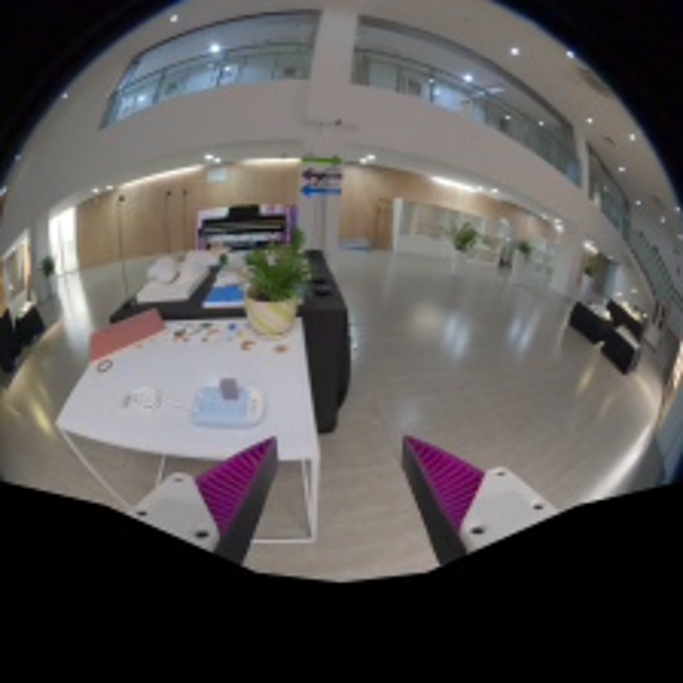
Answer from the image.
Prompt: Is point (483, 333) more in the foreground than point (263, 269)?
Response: Nope.

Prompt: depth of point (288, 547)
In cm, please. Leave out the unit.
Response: 91.7

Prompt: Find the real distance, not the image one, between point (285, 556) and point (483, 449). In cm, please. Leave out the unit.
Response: 135.2

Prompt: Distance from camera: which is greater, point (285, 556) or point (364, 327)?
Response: point (364, 327)

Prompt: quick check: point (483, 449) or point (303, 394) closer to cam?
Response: point (303, 394)

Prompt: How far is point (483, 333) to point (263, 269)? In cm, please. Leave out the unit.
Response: 291.3

